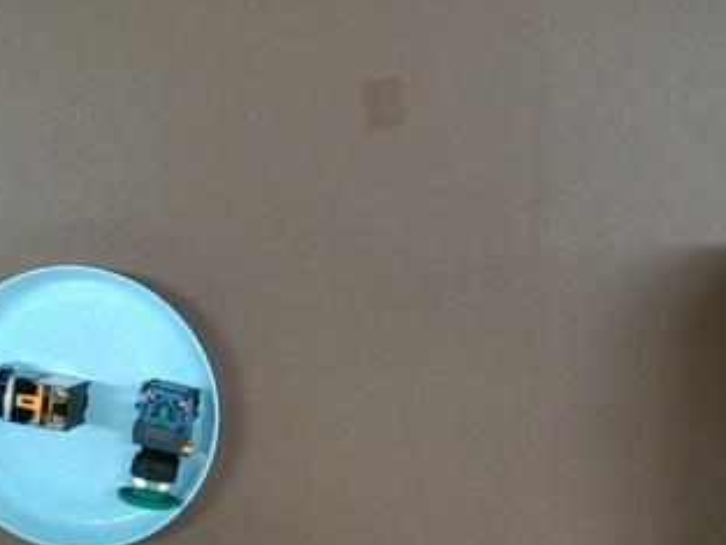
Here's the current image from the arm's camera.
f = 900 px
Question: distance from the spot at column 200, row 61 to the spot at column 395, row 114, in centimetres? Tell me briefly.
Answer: Just about 12.6 centimeters.

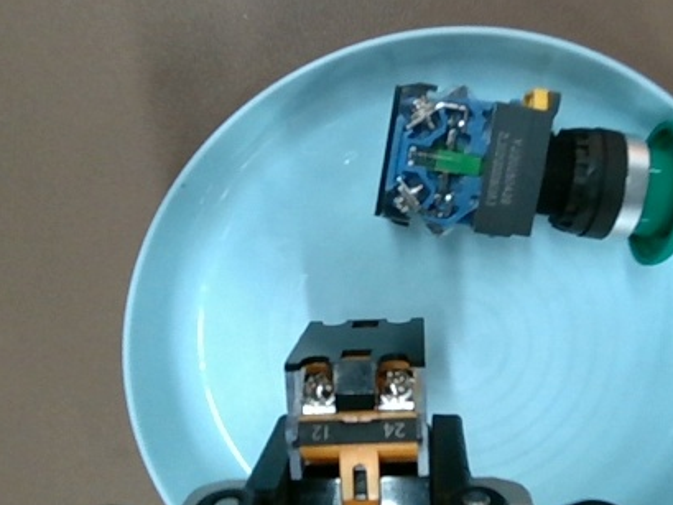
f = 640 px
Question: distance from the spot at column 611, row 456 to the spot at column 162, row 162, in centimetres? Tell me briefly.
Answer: Just about 16.9 centimeters.

